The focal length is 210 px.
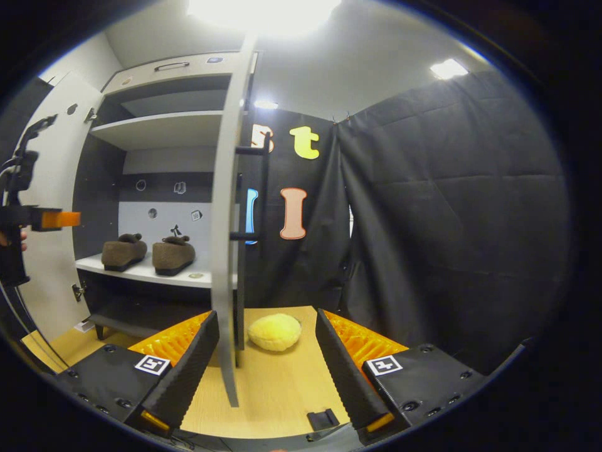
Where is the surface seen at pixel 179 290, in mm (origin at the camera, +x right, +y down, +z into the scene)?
(-420, 263, 578)

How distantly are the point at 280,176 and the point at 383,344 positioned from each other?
1.04 m

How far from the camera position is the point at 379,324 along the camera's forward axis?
30.60 inches

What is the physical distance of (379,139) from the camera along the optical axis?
0.89 metres

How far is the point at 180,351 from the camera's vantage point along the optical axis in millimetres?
73

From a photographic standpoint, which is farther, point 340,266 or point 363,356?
point 340,266

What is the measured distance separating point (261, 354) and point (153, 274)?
0.42m

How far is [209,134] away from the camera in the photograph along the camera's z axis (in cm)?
50.3

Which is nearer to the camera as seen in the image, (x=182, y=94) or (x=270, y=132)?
(x=182, y=94)

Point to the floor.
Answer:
(268, 395)

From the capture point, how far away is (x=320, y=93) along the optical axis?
1.05m

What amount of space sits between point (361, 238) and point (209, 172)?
81.3cm

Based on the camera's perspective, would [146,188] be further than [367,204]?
No

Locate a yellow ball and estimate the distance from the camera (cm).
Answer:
[274, 331], 52.8 cm

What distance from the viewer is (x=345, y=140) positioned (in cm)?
114.1

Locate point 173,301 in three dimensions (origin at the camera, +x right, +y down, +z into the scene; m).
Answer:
(-0.438, 0.303, 0.552)

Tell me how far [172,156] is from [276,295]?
93.9cm

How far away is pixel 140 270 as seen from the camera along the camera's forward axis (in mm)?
374

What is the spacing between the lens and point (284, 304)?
1.07m
